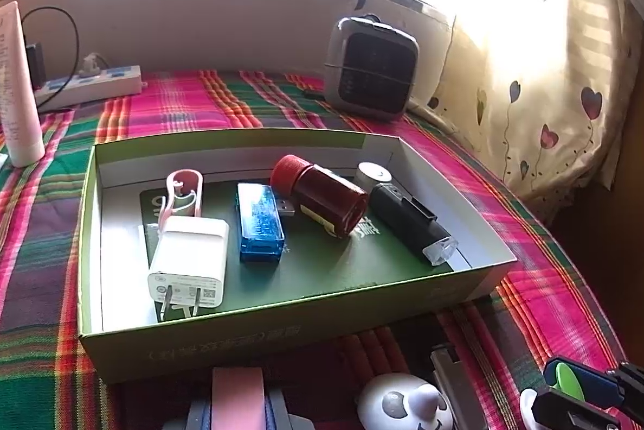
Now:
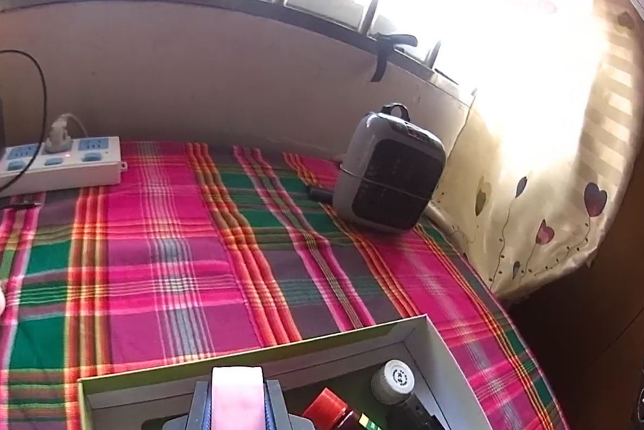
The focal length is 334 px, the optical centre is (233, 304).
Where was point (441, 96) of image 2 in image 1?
[425, 20]
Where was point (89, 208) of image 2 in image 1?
[115, 105]
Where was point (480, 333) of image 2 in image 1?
[477, 190]
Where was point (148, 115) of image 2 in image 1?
[164, 55]
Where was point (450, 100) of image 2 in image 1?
[435, 23]
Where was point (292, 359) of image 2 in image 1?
[268, 147]
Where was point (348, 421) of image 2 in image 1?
[313, 168]
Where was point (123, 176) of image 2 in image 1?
[143, 89]
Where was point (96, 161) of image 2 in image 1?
[121, 76]
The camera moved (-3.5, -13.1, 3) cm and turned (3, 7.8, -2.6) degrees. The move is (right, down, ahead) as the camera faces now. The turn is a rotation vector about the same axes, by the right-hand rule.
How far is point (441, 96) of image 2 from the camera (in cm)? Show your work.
Match in image 1: (425, 20)
Lens distortion: too large to triangulate
Depth: about 41.8 cm
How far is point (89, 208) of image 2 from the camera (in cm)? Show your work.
Match in image 1: (115, 105)
Lens distortion: too large to triangulate
Depth: about 27.5 cm
